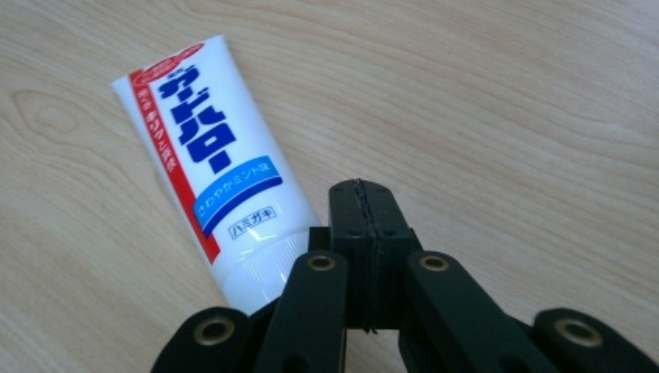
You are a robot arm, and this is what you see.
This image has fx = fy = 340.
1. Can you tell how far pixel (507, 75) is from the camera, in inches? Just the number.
6.8
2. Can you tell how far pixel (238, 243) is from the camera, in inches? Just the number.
4.9
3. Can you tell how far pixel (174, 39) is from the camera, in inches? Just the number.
7.4
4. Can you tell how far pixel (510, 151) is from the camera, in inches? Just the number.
6.1
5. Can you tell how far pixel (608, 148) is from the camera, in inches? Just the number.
6.1
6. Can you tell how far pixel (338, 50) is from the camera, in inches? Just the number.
7.2
